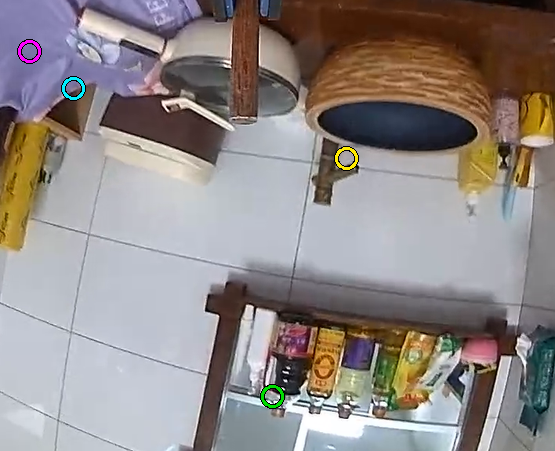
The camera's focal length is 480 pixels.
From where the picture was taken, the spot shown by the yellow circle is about 1.21 m away.
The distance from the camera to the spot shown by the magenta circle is 0.95 m.
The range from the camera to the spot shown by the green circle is 1.11 m.
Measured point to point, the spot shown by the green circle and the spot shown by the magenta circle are 0.99 m apart.
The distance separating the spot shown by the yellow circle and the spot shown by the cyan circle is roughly 0.73 m.
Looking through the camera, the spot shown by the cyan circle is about 1.13 m away.
